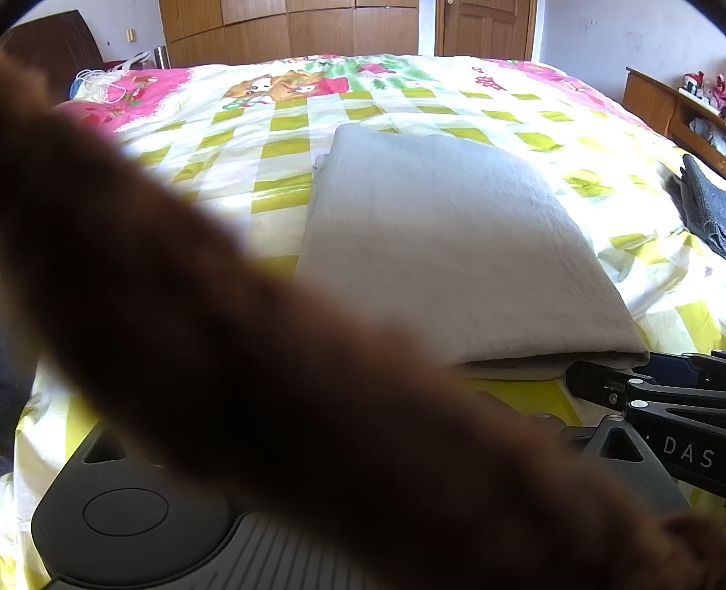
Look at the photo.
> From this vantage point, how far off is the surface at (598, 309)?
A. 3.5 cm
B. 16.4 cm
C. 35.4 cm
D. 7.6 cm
B
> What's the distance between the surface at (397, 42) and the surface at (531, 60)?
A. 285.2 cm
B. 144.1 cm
B
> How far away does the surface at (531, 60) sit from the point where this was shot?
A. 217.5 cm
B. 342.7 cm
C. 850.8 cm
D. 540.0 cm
A
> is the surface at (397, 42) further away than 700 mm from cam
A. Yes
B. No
A
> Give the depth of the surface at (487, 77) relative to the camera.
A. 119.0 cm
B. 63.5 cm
B
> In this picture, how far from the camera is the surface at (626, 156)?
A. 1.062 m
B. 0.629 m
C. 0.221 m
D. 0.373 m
D
